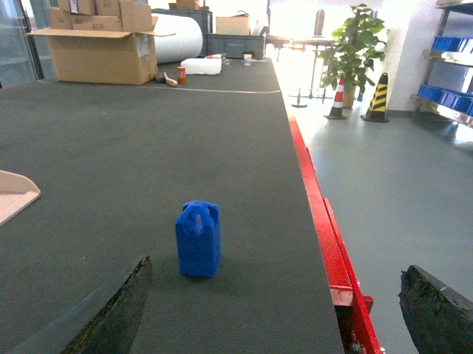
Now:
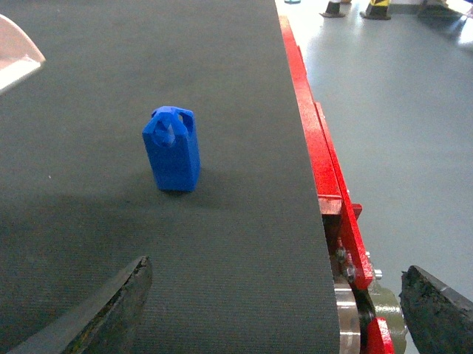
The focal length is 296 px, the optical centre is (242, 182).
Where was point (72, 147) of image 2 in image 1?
[106, 231]
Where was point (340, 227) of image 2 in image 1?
[353, 320]
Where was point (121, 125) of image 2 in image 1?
[150, 213]
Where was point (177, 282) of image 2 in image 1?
out of view
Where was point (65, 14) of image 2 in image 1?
[108, 116]
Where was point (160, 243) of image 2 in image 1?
[180, 326]
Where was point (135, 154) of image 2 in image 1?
[161, 240]
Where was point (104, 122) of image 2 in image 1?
[135, 210]
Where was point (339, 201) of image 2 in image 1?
[350, 293]
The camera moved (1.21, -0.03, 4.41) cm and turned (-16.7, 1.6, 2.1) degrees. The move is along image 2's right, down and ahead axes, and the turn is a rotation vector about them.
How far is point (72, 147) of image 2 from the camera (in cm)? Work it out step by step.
In image 1: (106, 231)
Lens distortion: small
Corrected for the turn = (106, 231) rotated by (16.7, -1.6, -2.1) degrees = (97, 149)
Shift in x = 97 − 72 = 25 px
Pixels from centre = 97 − 242 = -145 px
Depth = (focal length × move right − pixels from centre × move ahead) / shift = (296 × 1.21 − (-145) × 4.41) / 25 = (358.16 − (-639.45)) / 25 = 997.61 / 25 = 39.9 cm
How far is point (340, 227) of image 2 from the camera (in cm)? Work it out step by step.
In image 1: (353, 320)
Lens distortion: small
Corrected for the turn = (353, 320) rotated by (16.7, -1.6, -2.1) degrees = (338, 221)
Shift in y = 221 − 227 = -6 px, too small to triangulate
Depth ≈ 33.2 cm
